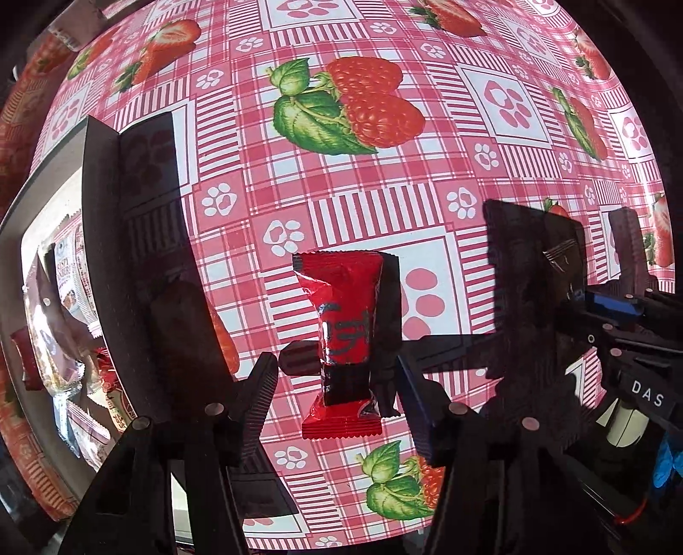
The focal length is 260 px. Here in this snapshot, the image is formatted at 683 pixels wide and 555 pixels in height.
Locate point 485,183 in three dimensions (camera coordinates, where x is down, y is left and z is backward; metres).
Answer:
(-0.060, -0.083, -0.120)

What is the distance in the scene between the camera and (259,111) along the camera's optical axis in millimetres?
109

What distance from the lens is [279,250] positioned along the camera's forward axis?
0.12m

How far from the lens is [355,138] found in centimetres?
11.4

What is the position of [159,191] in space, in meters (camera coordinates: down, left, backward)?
(-0.052, 0.092, -0.108)

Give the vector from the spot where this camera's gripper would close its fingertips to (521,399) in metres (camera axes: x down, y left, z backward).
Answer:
(0.037, -0.123, 0.000)

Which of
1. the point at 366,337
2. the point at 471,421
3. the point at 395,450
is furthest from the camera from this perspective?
the point at 395,450

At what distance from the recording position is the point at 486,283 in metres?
0.12

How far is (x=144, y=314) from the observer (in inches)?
4.38

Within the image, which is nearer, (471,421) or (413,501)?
(471,421)

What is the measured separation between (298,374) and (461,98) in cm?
18.4

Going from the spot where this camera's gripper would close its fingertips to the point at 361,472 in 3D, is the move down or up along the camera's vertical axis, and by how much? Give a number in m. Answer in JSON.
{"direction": "down", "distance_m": 0.072}

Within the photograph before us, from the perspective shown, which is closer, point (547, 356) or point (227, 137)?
point (227, 137)

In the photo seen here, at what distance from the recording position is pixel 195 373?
0.12 metres

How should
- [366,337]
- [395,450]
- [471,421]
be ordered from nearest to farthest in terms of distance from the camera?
[471,421], [366,337], [395,450]

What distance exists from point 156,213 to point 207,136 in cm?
4.8

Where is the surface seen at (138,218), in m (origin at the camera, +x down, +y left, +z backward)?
(-0.038, 0.105, -0.108)

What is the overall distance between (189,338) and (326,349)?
0.07 meters

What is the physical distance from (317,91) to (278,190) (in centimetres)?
6.2

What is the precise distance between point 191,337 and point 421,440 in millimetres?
110

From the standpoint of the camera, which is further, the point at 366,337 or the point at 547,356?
the point at 547,356

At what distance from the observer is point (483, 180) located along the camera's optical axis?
0.12 metres

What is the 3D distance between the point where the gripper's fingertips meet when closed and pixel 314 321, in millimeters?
26

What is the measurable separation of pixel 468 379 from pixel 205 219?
160 millimetres

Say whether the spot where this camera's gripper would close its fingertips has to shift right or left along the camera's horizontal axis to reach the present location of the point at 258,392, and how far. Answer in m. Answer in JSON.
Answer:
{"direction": "left", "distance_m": 0.026}

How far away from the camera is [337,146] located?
0.11 metres

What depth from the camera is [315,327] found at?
119mm
